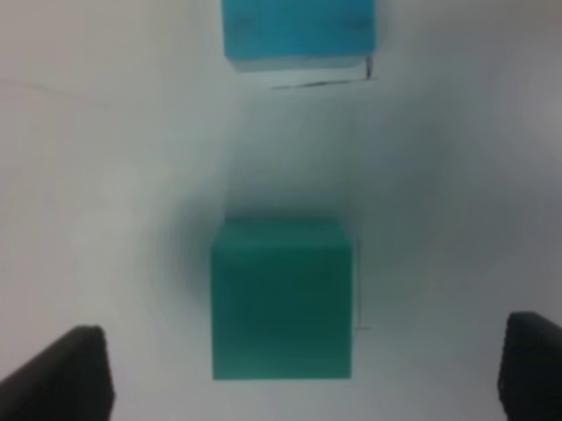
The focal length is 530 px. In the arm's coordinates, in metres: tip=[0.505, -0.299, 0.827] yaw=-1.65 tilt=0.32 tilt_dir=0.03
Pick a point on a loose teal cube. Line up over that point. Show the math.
Loose teal cube: at (281, 299)
Spot straight below the gripper: (292, 311)
Error right in the picture ≈ -0.003 m
Error up in the picture ≈ 0.004 m
Picture right, in the arm's axes = (cos(yaw), sin(yaw)) = (cos(-1.65), sin(-1.65)) = (-0.079, -0.997)
Picture up, in the arm's axes = (-sin(yaw), cos(yaw)) = (0.997, -0.079)
Move = error right × picture right + error up × picture up = -0.003 × (-0.079, -0.997) + 0.004 × (0.997, -0.079) = (0.004, 0.003) m
Target = tip + move = (0.505, -0.299) + (0.004, 0.003) = (0.509, -0.296) m
Length of the move = √(0.004² + 0.003²) = 0.005 m
Lined up before the move (within 0.02 m)? 0.005 < 0.02, so yes
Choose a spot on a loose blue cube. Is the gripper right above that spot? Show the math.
Loose blue cube: at (298, 30)
Spot straight below the gripper: (292, 311)
Error right in the picture ≈ 0.001 m
Error up in the picture ≈ 0.075 m
Picture right, in the arm's axes = (cos(yaw), sin(yaw)) = (cos(-1.65), sin(-1.65)) = (-0.079, -0.997)
Picture up, in the arm's axes = (-sin(yaw), cos(yaw)) = (0.997, -0.079)
Move = error right × picture right + error up × picture up = 0.001 × (-0.079, -0.997) + 0.075 × (0.997, -0.079) = (0.075, -0.007) m
Target = tip + move = (0.505, -0.299) + (0.075, -0.007) = (0.580, -0.306) m
Length of the move = √(0.075² + (-0.007)²) = 0.075 m
Lined up (within 0.02 m)? 0.075 ≥ 0.02, so no
